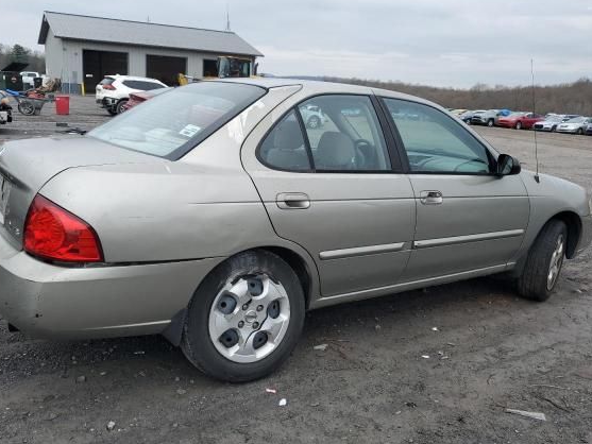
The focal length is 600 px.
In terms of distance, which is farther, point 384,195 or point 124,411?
point 384,195

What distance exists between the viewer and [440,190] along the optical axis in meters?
3.95

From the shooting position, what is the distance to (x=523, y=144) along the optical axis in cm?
2583

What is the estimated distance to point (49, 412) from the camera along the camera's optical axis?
2.90 meters

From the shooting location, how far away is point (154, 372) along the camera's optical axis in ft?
11.1

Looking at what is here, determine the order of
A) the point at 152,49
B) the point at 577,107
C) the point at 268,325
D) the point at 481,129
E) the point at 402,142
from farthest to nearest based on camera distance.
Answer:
the point at 577,107, the point at 152,49, the point at 481,129, the point at 402,142, the point at 268,325

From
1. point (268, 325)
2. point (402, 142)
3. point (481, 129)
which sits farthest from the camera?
point (481, 129)

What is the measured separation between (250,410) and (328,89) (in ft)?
6.42

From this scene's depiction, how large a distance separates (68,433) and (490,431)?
204 cm

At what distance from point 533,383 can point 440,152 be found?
1626 millimetres

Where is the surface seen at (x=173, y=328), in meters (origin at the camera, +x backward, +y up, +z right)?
(-2.99, -0.53, -0.61)

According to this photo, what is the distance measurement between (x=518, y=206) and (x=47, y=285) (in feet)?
10.9

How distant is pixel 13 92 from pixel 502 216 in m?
22.4

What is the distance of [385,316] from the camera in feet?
14.7

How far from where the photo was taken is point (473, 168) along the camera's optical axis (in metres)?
4.30

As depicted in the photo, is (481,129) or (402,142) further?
(481,129)

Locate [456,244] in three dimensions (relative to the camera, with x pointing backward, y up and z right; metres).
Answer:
(-4.12, -0.16, 1.09)

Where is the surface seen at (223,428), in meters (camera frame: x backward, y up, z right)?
(-2.90, -0.99, -0.35)

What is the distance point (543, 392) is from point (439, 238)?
3.65 ft

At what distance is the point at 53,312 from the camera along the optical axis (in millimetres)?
2643

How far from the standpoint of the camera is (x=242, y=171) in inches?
123

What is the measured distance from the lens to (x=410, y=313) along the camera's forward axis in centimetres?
457

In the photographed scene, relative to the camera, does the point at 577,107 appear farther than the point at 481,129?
Yes
